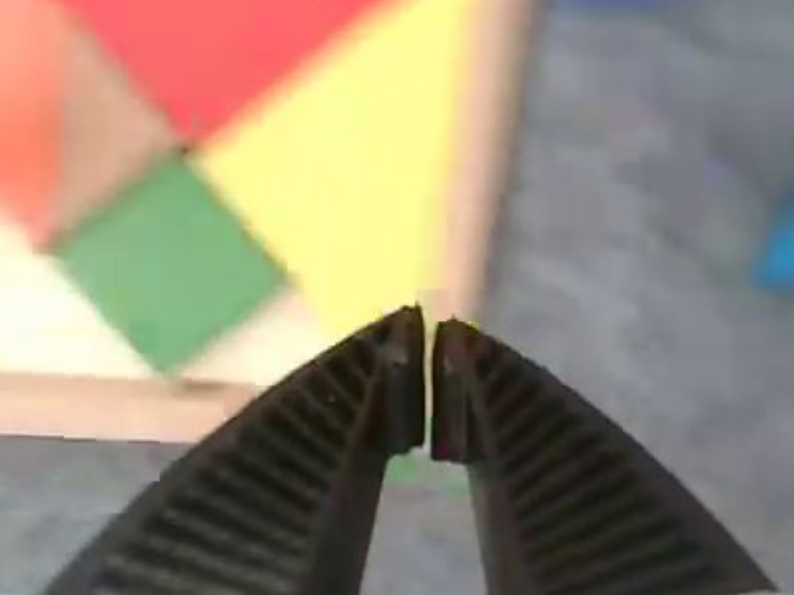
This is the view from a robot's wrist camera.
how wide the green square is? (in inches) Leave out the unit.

1.3

